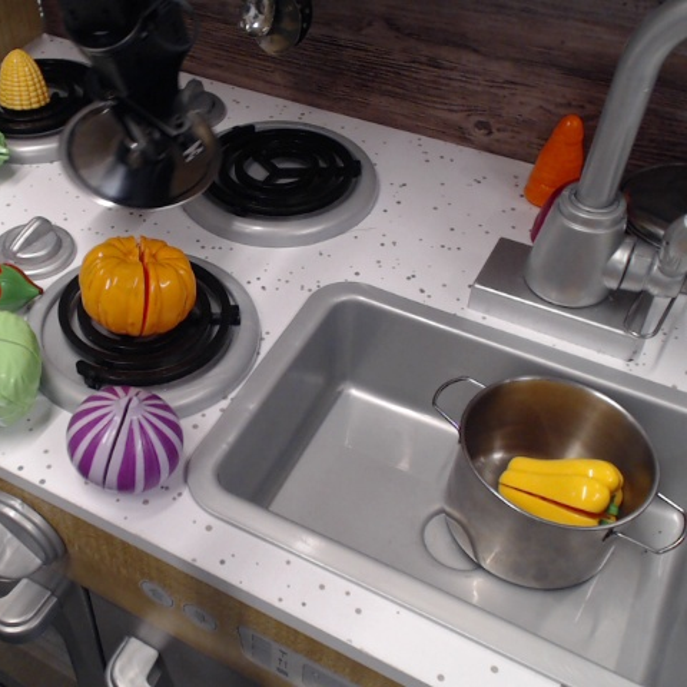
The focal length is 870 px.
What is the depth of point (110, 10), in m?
0.408
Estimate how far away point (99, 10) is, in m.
0.408
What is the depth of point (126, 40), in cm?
42.2
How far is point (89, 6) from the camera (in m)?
0.406
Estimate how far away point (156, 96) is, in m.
0.461
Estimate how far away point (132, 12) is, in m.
0.424
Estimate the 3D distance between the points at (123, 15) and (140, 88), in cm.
5.4
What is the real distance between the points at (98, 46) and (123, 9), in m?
0.022
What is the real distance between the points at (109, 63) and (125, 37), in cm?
2.2
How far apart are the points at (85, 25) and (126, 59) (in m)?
0.030
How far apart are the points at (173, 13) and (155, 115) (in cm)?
5.1
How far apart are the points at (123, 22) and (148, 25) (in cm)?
2.0
